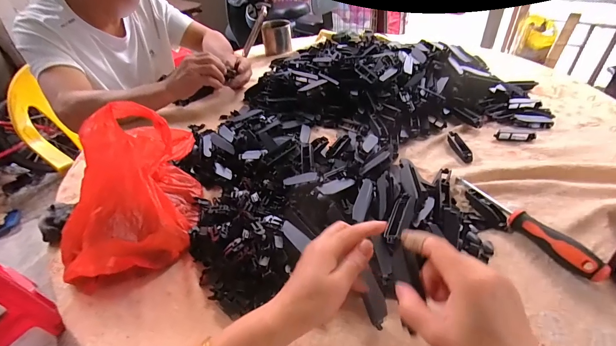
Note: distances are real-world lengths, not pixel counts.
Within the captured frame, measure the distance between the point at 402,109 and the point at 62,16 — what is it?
34.40 inches

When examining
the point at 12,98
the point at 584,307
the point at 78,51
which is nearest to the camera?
the point at 584,307

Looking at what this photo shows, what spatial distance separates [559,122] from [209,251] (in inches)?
26.33

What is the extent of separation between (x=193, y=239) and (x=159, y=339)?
0.12 metres

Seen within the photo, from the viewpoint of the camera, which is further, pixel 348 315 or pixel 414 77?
pixel 414 77

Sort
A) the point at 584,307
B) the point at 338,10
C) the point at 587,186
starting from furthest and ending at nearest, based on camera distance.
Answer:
the point at 338,10, the point at 587,186, the point at 584,307

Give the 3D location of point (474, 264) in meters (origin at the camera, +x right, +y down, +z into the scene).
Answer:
(0.126, 0.070, 0.232)

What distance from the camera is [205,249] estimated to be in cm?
40.0

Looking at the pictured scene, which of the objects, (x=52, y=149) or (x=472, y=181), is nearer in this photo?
(x=472, y=181)

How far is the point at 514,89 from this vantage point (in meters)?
0.62

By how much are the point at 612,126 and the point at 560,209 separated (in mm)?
284

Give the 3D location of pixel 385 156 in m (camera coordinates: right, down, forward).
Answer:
(0.114, -0.024, 0.450)

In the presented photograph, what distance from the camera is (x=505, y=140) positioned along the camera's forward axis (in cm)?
55.3

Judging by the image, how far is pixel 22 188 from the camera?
1.67 m

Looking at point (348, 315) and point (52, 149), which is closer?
point (348, 315)

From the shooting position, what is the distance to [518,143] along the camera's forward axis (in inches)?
21.45

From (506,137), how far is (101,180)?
641 millimetres

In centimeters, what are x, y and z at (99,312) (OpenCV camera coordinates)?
(-24.6, 16.4, 35.9)

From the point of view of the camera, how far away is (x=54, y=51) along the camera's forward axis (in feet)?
2.44

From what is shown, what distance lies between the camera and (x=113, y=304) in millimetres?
366

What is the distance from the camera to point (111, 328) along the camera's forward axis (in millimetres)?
342

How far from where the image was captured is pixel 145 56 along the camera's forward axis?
3.050 ft

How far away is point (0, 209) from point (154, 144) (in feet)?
5.88
